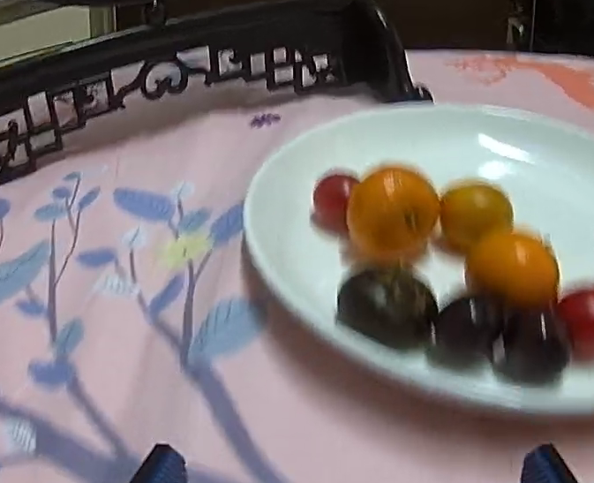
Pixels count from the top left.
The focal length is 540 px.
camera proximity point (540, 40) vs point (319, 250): Point (319, 250).
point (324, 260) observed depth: 26.2 cm.
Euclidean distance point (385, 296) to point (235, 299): 7.6 cm.
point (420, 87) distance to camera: 42.1 cm.
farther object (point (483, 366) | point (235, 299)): Point (235, 299).
